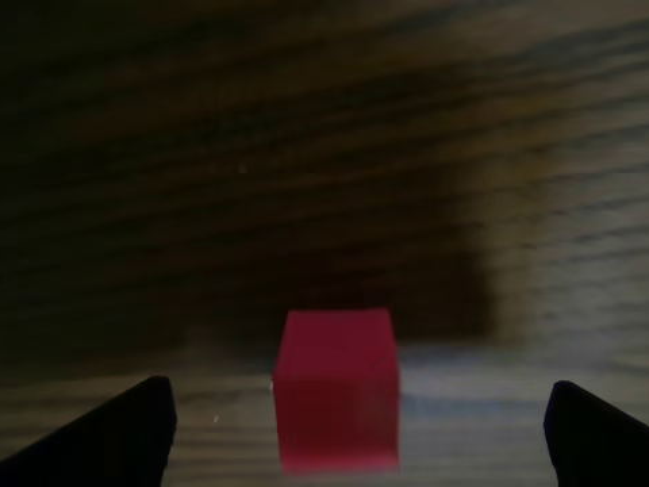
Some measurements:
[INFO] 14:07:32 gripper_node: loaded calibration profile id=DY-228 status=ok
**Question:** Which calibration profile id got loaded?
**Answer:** DY-228

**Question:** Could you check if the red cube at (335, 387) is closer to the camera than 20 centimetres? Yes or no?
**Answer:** yes

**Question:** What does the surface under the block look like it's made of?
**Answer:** Wood, going by the grain.

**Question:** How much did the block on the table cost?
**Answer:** I can't tell its price from the photo.

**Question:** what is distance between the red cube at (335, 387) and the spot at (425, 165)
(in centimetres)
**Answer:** 5 centimetres

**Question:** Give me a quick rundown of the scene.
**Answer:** A red block sits on a wood-grain surface, near the bottom of the view. Two dark gripper fingertips show at the lower left and lower right, on either side of the block. The image is dim and a bit blurry, with a dark shadow across much of the surface.

